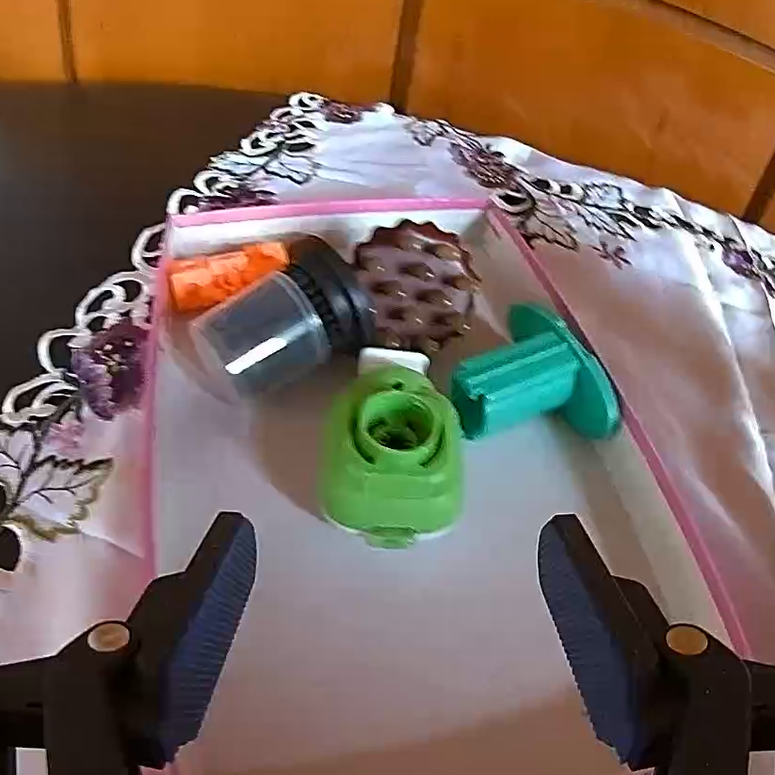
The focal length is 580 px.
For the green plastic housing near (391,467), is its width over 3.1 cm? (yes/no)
Yes

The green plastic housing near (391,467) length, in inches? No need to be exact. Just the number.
3

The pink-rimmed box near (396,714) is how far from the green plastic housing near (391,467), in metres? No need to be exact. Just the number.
0.08

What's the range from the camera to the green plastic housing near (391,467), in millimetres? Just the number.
189

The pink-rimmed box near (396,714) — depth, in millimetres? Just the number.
164

